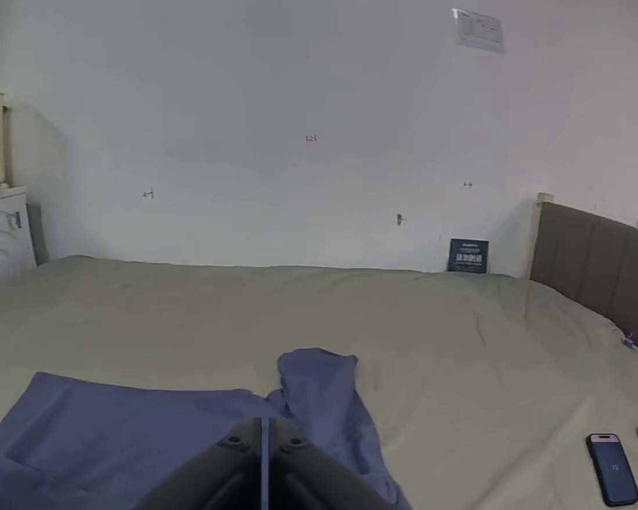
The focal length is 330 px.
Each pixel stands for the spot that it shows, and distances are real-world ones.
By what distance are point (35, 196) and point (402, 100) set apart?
5.461 feet

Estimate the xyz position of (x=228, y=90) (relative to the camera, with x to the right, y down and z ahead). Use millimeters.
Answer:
(-313, -618, 1095)

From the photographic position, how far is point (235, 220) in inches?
47.92

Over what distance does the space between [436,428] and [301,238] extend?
0.901 meters

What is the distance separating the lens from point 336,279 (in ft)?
3.448

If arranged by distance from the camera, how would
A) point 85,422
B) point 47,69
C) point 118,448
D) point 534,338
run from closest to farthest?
1. point 118,448
2. point 85,422
3. point 534,338
4. point 47,69

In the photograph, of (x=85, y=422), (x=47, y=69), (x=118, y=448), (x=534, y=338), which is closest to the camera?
(x=118, y=448)

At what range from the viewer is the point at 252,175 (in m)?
1.178

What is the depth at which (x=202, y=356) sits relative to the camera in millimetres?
582

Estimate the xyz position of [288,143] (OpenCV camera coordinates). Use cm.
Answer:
(-10.2, -40.5, 115.5)

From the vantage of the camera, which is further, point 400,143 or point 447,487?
point 400,143

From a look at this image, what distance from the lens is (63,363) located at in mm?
485

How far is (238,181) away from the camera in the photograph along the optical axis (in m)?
1.183

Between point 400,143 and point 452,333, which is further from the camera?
point 400,143

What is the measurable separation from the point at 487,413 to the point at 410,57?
46.04 inches

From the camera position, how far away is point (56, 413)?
36.1cm

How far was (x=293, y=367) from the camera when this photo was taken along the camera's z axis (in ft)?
1.771

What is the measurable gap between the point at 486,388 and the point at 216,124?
3.809 feet

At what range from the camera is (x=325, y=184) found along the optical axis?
1.195 meters

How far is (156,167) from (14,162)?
2.766ft

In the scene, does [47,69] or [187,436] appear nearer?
[187,436]

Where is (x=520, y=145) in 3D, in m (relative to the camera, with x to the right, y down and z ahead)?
(0.838, -0.455, 1.166)

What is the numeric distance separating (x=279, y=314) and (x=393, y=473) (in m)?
0.494
